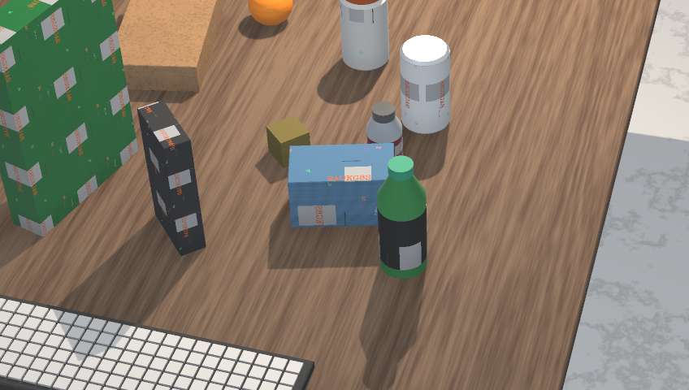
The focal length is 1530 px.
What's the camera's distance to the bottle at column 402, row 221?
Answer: 1.80 meters
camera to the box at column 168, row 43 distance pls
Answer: 2.17 meters
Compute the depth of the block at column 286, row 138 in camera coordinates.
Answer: 2.01 meters
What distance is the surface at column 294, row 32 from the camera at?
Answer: 2.26 meters
